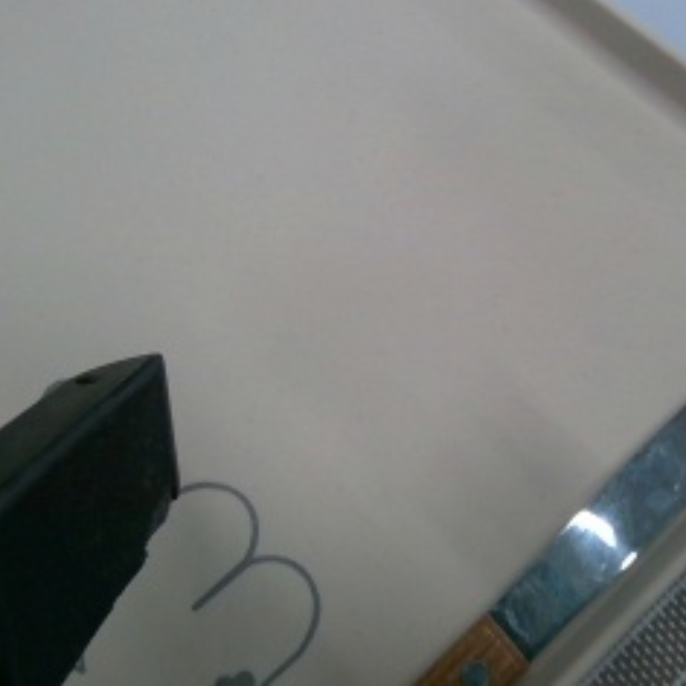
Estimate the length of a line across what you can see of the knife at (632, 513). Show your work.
True size ≈ 1.6 cm
Endpoints: (604, 485), (655, 536)
Size in pixels = sqrt((655 - 604)^2 + (536 - 485)^2) = 72 px
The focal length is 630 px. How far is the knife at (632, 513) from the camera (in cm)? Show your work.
Depth = focal length * true size / size in pixels = 630 * 1.6 / 72 = 14.0 cm
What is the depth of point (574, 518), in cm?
14.7
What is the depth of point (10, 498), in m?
0.058
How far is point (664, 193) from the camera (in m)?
0.173
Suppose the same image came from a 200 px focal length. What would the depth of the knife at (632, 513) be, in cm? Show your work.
Depth = focal length * true size / size in pixels = 200 * 1.6 / 72 = 4.4 cm
